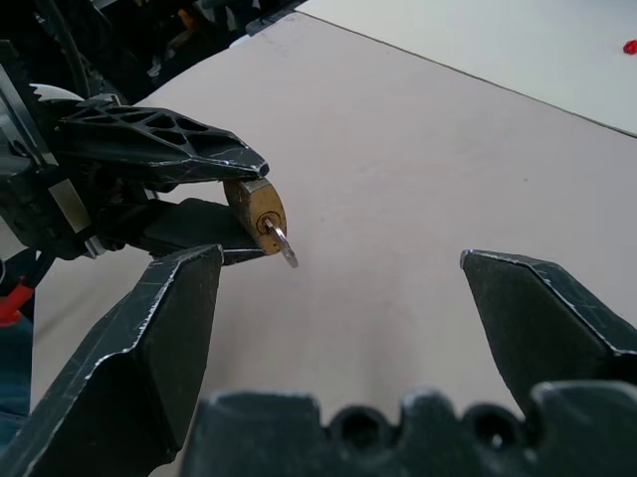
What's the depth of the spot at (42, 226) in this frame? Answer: Estimated at 13.1 centimeters.
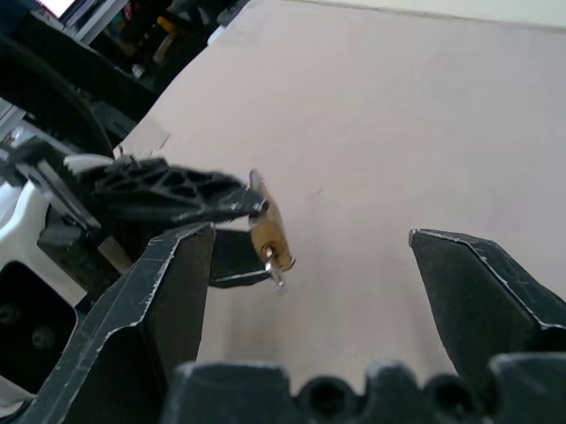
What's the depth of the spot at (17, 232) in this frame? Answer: Estimated at 13.6 centimeters.
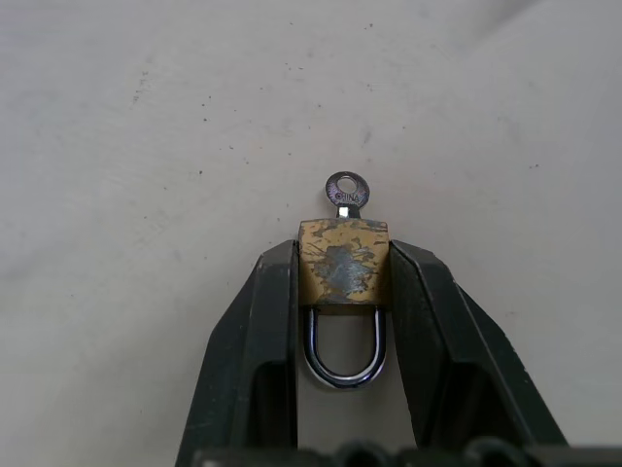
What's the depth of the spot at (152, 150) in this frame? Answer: Estimated at 11.6 centimeters.
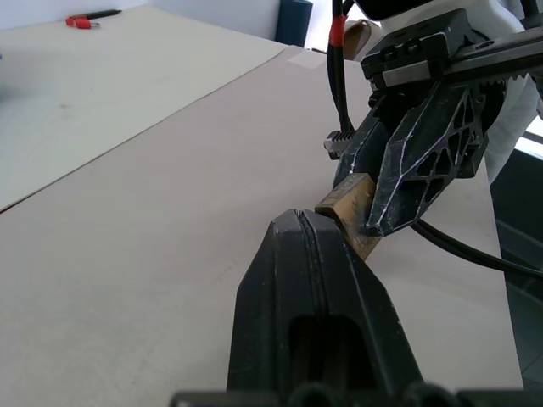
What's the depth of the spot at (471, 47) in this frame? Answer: Estimated at 11.8 centimeters.
